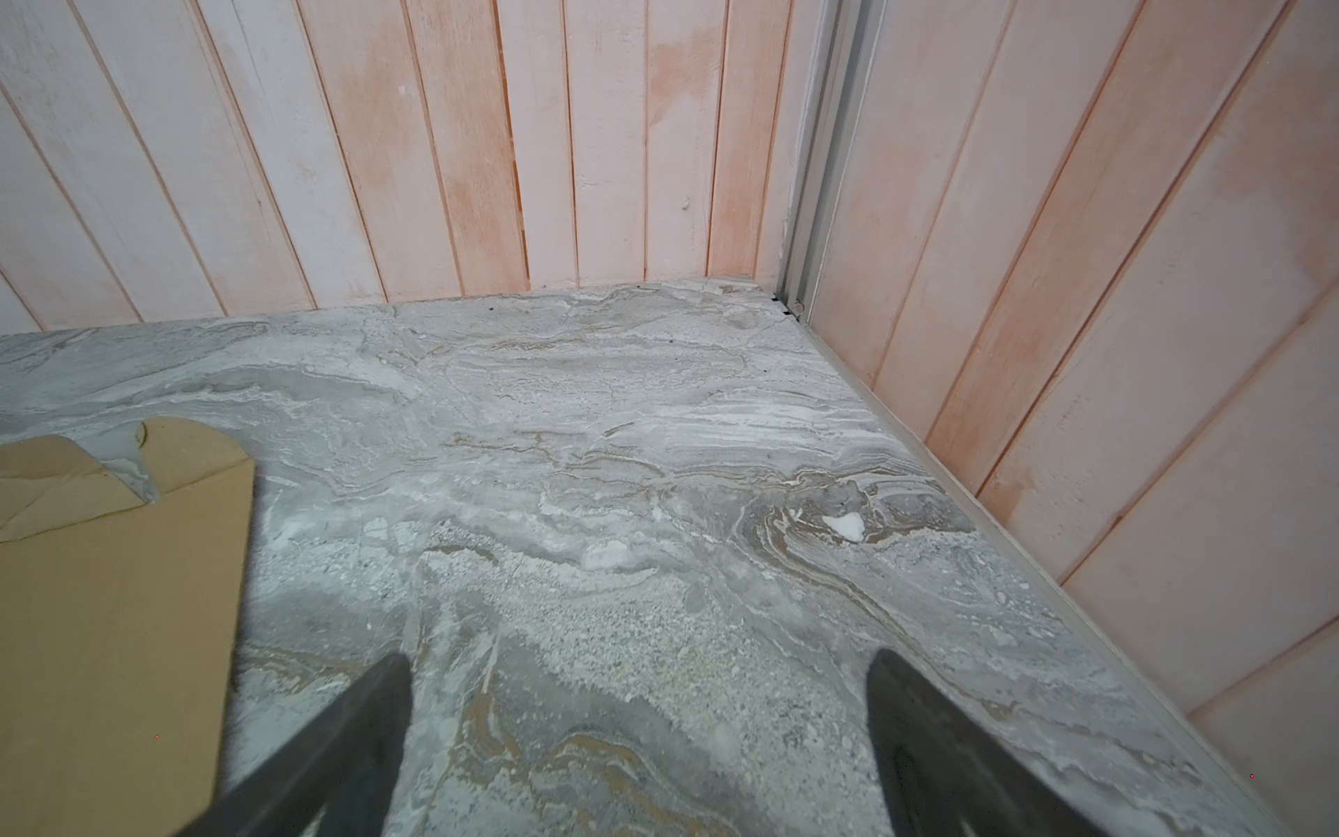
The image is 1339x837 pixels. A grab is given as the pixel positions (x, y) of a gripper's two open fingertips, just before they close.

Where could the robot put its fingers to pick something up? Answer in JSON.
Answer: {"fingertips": [[138, 475], [258, 445]]}

